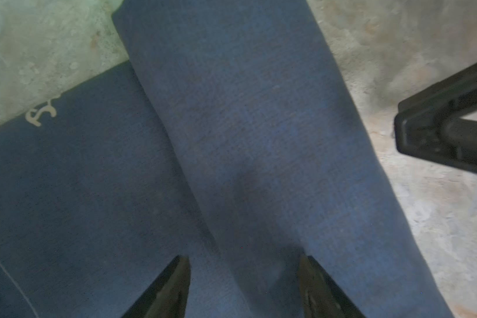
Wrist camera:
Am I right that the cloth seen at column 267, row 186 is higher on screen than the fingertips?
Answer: yes
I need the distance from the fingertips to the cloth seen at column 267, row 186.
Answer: approx. 3.4cm
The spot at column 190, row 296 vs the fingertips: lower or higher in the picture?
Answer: lower
